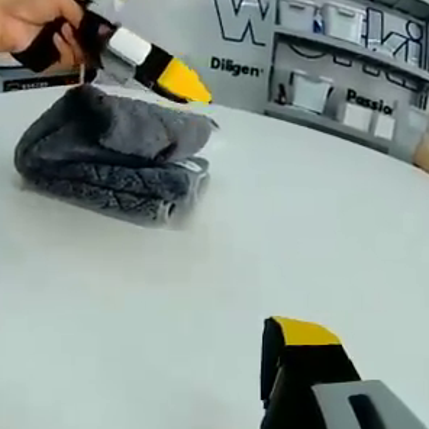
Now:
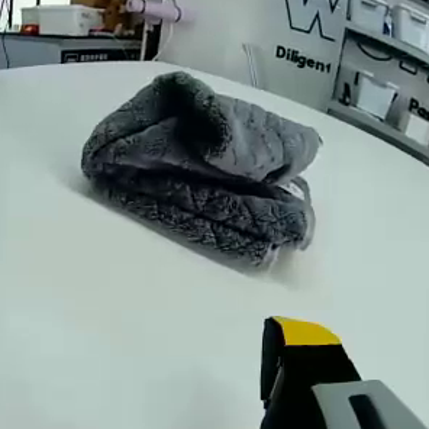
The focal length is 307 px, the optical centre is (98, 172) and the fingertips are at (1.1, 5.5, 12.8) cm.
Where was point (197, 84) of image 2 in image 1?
[92, 90]
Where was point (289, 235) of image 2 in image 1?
[174, 191]
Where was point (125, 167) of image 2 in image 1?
[46, 160]
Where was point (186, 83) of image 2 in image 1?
[85, 90]
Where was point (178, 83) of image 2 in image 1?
[82, 91]
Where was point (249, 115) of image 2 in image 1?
[132, 107]
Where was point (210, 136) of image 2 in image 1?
[103, 126]
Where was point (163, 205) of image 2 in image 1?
[76, 183]
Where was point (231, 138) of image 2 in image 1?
[115, 124]
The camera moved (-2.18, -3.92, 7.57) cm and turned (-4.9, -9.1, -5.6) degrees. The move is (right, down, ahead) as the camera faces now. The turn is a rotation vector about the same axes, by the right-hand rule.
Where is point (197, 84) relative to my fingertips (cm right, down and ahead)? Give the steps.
Same point in image 1: (92, 90)
Lens distortion: too large to triangulate
Estimated depth ≈ 20.9 cm
Right of the camera ≈ 7.2 cm
Down from the camera ≈ -6.4 cm
From the fingertips = (right, down, depth) - fingertips = (7.2, -6.4, 20.9) - (1.1, 5.5, 12.8) = (6.1, -11.9, 8.1) cm
Between the fingers? no
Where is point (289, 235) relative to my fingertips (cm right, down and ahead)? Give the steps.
Same point in image 1: (174, 191)
Lens distortion: too large to triangulate
Estimated depth ≈ 18.0 cm
Right of the camera ≈ 13.2 cm
Down from the camera ≈ 4.4 cm
From the fingertips = (right, down, depth) - fingertips = (13.2, 4.4, 18.0) - (1.1, 5.5, 12.8) = (12.1, -1.1, 5.2) cm
Between the fingers? no
